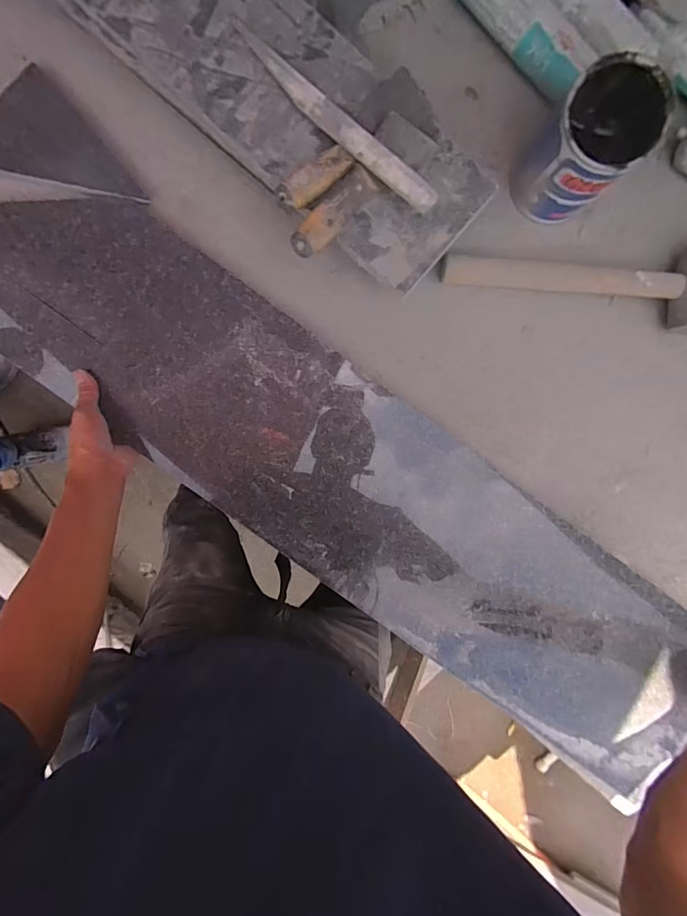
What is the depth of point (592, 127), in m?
0.407
